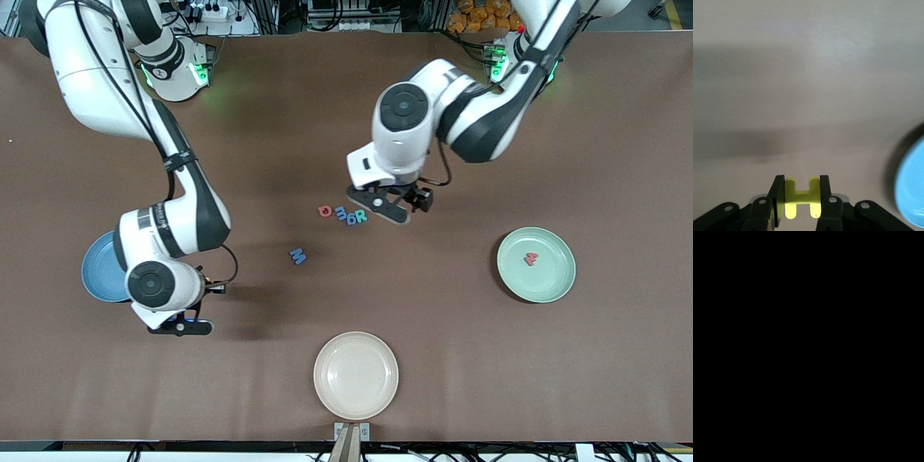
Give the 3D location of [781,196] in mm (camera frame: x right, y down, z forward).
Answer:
(-20, 61, 140)

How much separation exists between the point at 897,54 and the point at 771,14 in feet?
0.52

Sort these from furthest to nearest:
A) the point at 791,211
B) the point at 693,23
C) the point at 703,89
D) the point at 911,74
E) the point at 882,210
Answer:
the point at 911,74 → the point at 703,89 → the point at 693,23 → the point at 791,211 → the point at 882,210

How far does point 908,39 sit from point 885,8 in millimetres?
47

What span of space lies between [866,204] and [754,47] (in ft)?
0.62

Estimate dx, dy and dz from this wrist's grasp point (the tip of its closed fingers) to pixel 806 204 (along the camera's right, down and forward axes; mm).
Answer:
(3, 76, 119)

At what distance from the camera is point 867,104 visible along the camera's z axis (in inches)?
9.65

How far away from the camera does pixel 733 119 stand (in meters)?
0.23

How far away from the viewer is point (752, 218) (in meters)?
0.10

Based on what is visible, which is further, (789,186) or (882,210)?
(789,186)

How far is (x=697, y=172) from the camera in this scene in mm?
245

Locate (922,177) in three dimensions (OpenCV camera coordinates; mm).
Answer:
(182, 99, 288)

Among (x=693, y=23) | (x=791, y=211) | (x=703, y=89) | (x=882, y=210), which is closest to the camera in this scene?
(x=882, y=210)

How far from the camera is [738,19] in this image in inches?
7.82

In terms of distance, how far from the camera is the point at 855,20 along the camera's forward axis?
0.697 ft

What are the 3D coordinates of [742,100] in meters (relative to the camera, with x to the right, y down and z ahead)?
(-0.079, -0.018, 0.224)

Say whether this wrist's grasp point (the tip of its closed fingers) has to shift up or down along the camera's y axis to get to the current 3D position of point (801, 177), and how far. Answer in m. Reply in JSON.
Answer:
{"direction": "down", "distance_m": 0.029}

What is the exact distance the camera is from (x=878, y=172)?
0.28 meters

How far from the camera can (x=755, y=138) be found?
24.1cm

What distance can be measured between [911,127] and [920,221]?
16.4 cm

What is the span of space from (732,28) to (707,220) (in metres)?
0.18

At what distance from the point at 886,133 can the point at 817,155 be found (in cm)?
10.3

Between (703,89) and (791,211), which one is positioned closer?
(791,211)

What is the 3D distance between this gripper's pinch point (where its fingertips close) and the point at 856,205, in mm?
65

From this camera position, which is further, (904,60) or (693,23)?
(904,60)

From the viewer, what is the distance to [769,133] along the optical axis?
241 millimetres

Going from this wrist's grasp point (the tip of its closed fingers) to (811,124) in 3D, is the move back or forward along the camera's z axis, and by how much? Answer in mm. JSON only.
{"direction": "forward", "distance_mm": 81}
